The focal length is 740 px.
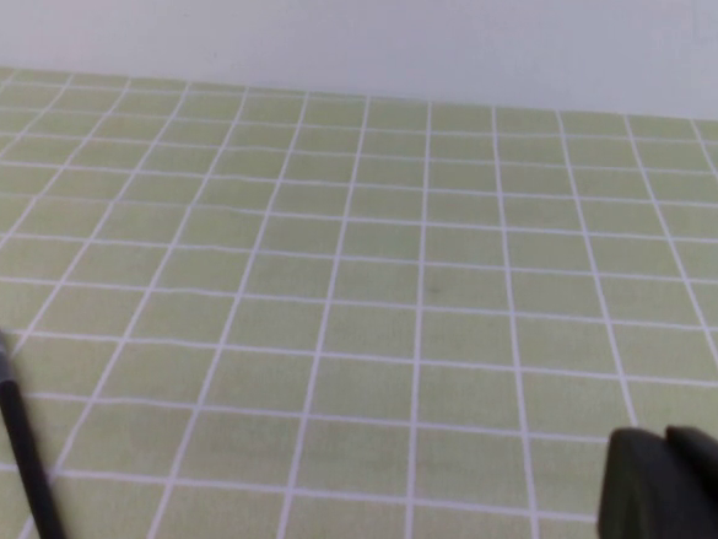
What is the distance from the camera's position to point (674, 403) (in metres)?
0.351

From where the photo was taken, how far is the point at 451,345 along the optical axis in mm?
372

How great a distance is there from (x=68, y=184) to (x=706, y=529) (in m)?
0.437

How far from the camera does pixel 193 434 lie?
319 mm

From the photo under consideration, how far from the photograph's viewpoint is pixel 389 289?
405 mm

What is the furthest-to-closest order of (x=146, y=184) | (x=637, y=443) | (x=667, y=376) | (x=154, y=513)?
(x=146, y=184), (x=667, y=376), (x=154, y=513), (x=637, y=443)

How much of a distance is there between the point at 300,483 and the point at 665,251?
27.1 centimetres

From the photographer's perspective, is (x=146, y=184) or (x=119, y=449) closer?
(x=119, y=449)

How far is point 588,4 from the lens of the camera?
1.655 ft

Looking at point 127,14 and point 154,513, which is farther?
point 127,14

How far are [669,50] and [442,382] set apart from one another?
1.050ft

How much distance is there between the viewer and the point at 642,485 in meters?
0.097

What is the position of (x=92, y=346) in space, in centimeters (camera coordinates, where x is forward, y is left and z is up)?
(35.4, 12.6, -3.7)

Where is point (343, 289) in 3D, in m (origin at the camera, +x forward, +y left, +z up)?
(0.402, 0.009, -0.011)

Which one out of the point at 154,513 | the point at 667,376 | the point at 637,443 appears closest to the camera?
the point at 637,443

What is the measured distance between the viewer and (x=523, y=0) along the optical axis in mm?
507

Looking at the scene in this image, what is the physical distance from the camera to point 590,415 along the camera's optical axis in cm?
34.6

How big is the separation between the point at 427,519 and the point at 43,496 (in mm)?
149

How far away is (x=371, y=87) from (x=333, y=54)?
0.038m

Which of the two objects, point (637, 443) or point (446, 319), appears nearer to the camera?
point (637, 443)

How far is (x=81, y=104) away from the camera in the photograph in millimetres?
535

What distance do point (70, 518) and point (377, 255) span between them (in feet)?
0.697

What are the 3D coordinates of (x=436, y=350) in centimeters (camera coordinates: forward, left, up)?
(36.9, -3.8, -4.0)
